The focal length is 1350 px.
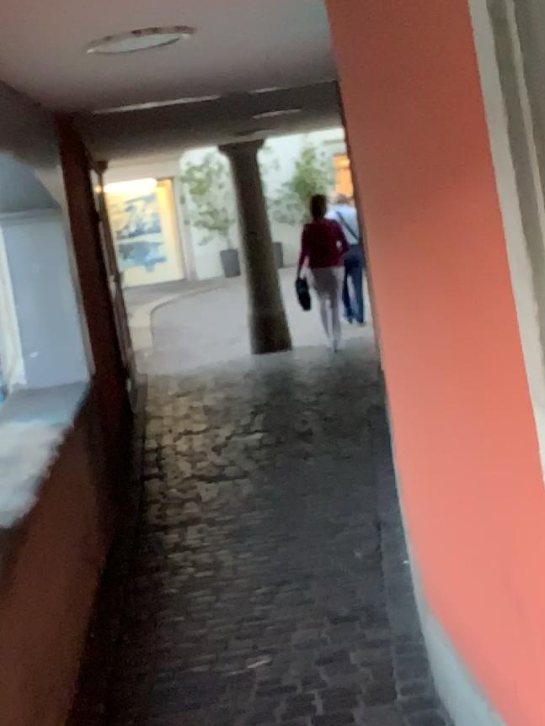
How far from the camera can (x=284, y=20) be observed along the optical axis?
4496mm

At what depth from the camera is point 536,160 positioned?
2088 millimetres

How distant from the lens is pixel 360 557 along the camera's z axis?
195 inches

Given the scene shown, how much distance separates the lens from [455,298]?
8.96ft

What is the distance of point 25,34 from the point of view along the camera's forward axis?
404cm

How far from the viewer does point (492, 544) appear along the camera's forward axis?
8.50 feet

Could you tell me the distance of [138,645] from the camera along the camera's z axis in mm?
4277

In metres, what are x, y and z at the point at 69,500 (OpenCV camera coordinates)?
(-0.63, 0.43, 4.21)

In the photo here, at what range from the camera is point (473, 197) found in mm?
2570

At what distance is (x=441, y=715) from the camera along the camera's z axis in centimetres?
322

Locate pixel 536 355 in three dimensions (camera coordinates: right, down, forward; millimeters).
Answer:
(431, -12, 2196)
